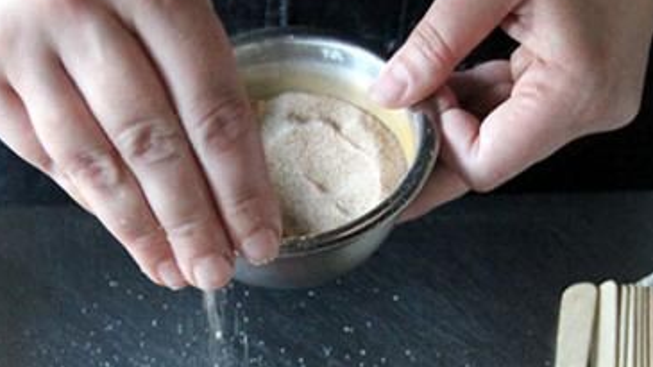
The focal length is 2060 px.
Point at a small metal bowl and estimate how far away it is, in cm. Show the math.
Position in the image: (344, 83)
Edge pixels: (317, 34), (346, 271)
Size in pixels = √((346 - 317)² + (271 - 34)²) = 239 px
Physical size ≈ 8.6 cm
Distance from the camera = focal length × physical size / size in pixels = 2060 × 8.6 / 239 = 74.1 cm
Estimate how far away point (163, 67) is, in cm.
63.8
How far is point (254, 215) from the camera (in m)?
0.66
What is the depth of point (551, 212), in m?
0.84
